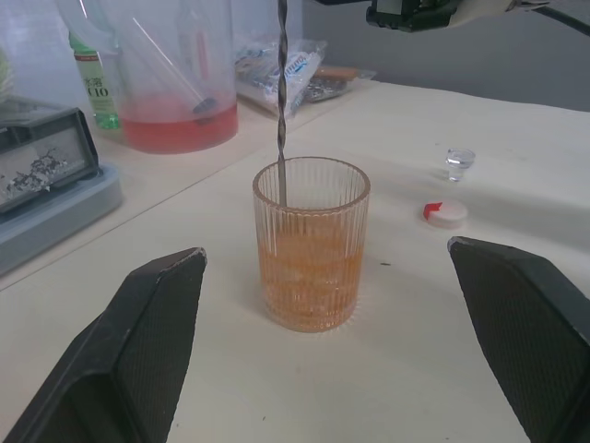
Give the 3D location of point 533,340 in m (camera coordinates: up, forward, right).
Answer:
(-0.023, 0.067, 0.044)

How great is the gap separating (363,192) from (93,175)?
27.1 centimetres

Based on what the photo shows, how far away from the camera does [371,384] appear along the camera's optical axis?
19.4 centimetres

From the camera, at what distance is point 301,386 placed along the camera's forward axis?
0.636ft

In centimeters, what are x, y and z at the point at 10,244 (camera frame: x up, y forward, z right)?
(-2.0, 26.8, -21.9)

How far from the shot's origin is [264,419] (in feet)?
0.58

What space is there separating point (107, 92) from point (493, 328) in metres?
0.55

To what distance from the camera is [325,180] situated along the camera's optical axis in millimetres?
240

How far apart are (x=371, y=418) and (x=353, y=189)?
0.417 ft

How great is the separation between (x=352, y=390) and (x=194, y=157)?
34.7 centimetres

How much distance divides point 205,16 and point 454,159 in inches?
12.75

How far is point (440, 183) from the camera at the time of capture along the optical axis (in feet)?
1.26

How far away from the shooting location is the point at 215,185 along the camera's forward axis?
0.39 metres

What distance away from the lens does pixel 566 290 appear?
2.60 inches

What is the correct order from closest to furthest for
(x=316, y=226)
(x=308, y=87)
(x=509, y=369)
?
(x=509, y=369)
(x=316, y=226)
(x=308, y=87)

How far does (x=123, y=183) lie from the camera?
396 millimetres

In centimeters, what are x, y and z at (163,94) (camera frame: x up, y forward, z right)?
(14.5, 42.0, -15.8)

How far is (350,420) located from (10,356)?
203mm

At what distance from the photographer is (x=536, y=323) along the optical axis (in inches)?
2.61

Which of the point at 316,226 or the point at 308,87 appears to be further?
the point at 308,87

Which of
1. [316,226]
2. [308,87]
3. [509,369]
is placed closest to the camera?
[509,369]

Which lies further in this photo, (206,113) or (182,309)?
(206,113)

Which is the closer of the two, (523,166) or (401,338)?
(401,338)
